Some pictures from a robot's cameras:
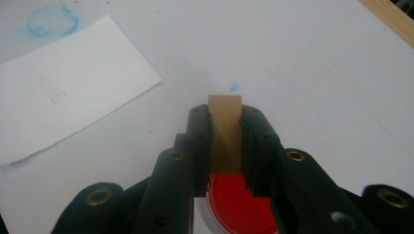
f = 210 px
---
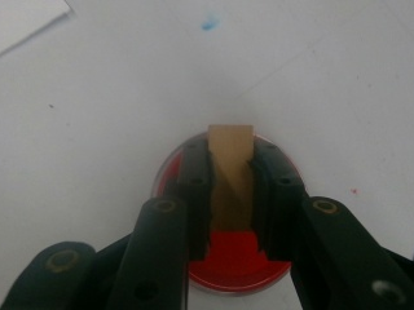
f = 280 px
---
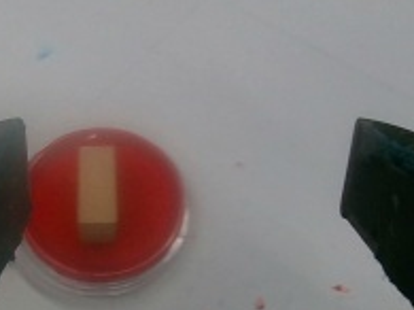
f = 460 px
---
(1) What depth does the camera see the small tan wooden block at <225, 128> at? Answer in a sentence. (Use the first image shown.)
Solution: I'd estimate 3.9in.
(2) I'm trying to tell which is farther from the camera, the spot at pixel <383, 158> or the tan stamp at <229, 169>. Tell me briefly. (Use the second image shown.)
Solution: The spot at pixel <383, 158>.
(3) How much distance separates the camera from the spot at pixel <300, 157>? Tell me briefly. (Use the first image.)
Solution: Maybe 2.9in.
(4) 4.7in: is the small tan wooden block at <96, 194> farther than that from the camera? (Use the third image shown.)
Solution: yes
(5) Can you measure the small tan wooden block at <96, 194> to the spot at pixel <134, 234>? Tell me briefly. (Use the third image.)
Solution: About 1.1in, straight-line.
